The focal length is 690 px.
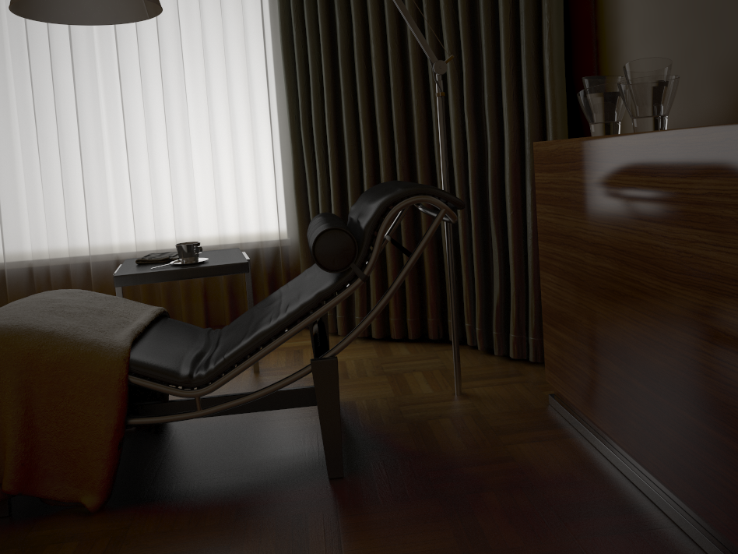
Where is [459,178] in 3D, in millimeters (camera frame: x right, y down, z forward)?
(397, -429, 2982)

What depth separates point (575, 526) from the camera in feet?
5.44

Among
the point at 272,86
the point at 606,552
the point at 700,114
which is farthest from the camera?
the point at 272,86

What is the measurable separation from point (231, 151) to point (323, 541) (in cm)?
240

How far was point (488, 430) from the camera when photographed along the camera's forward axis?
2.23m

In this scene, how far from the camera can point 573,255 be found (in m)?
2.02

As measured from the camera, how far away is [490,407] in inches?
95.6

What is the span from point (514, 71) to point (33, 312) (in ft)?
6.35

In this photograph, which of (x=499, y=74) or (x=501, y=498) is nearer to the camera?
(x=501, y=498)

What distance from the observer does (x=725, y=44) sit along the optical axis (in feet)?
6.19

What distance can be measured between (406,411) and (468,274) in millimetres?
837

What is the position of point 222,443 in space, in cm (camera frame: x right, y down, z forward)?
(-47, 54, 228)

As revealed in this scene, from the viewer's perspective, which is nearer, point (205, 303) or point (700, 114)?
point (700, 114)

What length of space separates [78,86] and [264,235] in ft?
4.01

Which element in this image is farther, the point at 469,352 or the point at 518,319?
the point at 469,352

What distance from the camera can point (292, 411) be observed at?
99.3 inches

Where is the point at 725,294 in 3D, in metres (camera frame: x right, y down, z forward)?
(0.67, 0.03, 1.31)

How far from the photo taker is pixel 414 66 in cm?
301

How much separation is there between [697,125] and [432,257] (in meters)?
1.37

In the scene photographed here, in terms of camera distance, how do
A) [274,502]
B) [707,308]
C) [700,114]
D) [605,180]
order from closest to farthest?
1. [707,308]
2. [605,180]
3. [274,502]
4. [700,114]

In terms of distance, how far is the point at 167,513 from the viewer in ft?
6.10

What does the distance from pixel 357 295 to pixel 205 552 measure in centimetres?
182

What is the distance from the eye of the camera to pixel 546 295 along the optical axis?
90.0 inches
